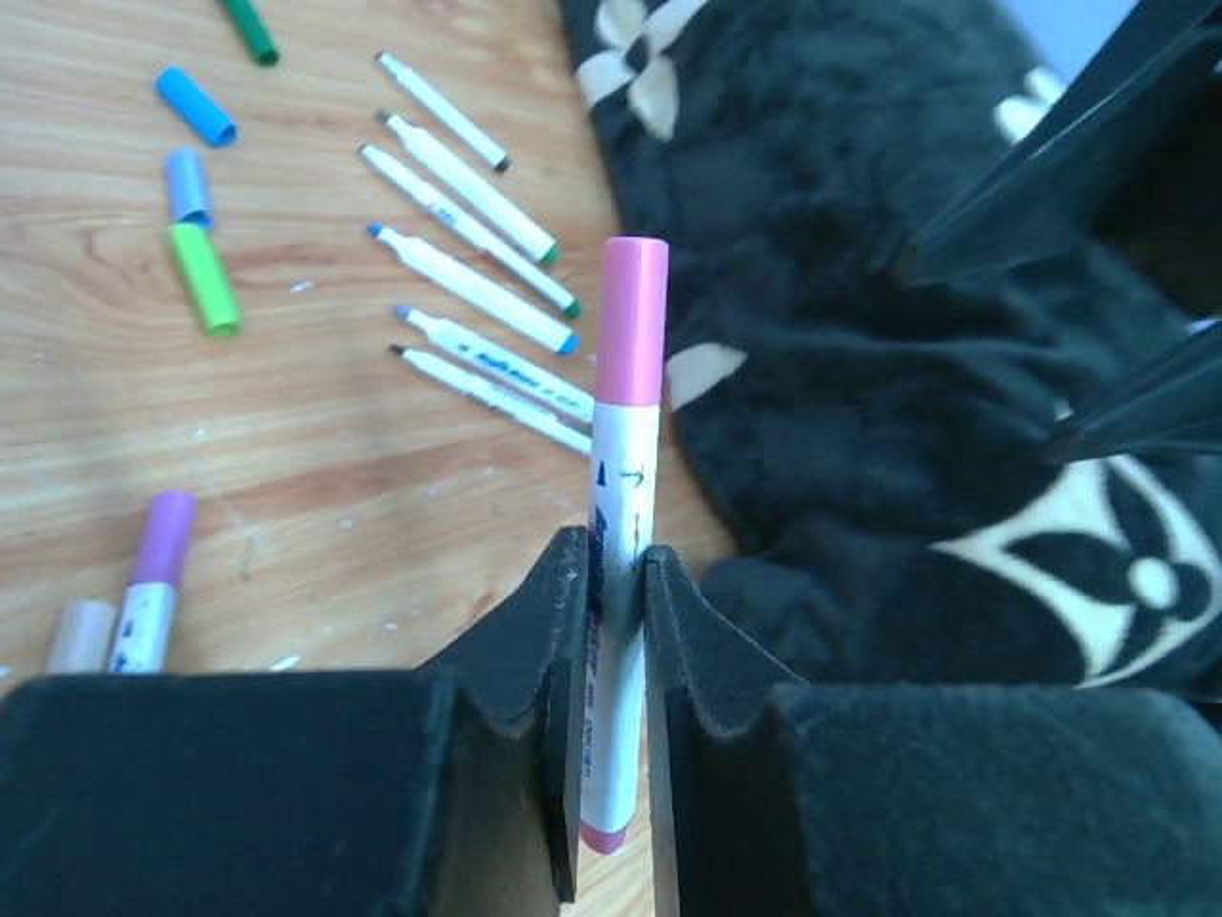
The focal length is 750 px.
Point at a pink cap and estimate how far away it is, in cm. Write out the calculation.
Pixel: (634, 266)
Endpoints: (626, 406), (637, 238)
Span in the image = sqrt((637 - 626)^2 + (406 - 238)^2) = 168 px
True span ≈ 3.0 cm
Distance = focal length * true span / span in the image = 750 * 3.0 / 168 = 13.4 cm
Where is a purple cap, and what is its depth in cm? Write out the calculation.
Pixel: (172, 511)
Endpoints: (156, 581), (176, 491)
Span in the image = sqrt((176 - 156)^2 + (581 - 491)^2) = 92 px
True span ≈ 2.8 cm
Distance = focal length * true span / span in the image = 750 * 2.8 / 92 = 22.8 cm
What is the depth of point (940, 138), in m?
0.373
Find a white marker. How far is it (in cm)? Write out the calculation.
Pixel: (409, 81)
Endpoints: (379, 53), (507, 165)
Span in the image = sqrt((507 - 379)^2 + (165 - 53)^2) = 170 px
True span ≈ 8.5 cm
Distance = focal length * true span / span in the image = 750 * 8.5 / 170 = 37.5 cm
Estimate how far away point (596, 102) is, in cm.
49.6
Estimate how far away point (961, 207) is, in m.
0.178
